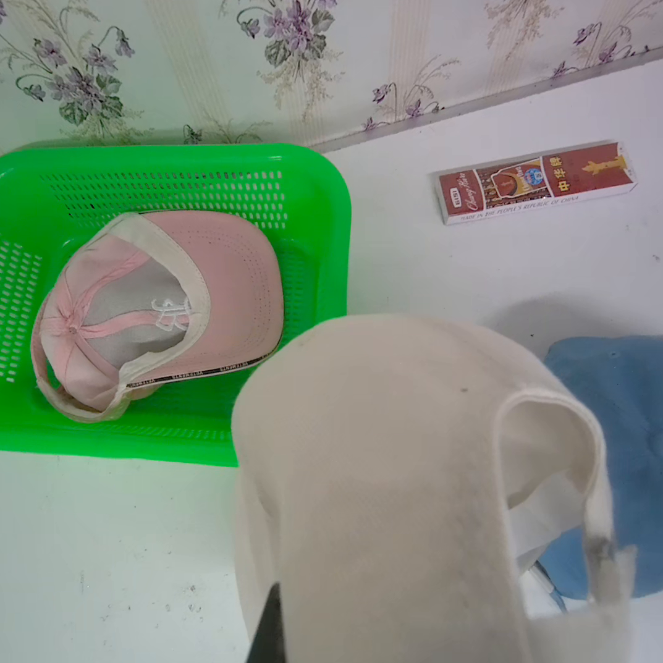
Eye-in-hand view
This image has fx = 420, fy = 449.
The forward offset of the pink baseball cap from the gripper's fingertips along the approach axis is 13.7 in.
Relative to my fingers, the pink baseball cap is on my left.
